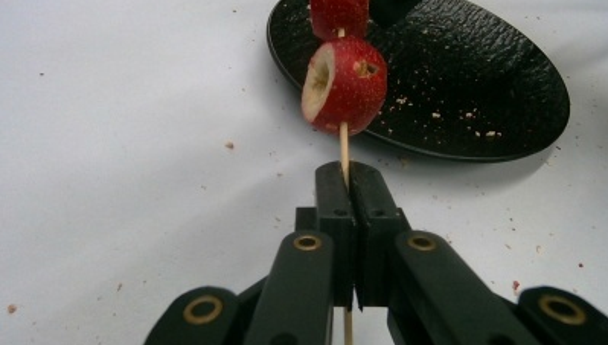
Judging from the image, how far is pixel [153, 324] from pixel [89, 96]? Answer in cm.
13.6

Quick one: pixel [188, 226] or pixel [252, 43], which is farther out from the camera?
pixel [252, 43]

Of the two, pixel [337, 156] and pixel [183, 222], which one is farther back?
pixel [337, 156]

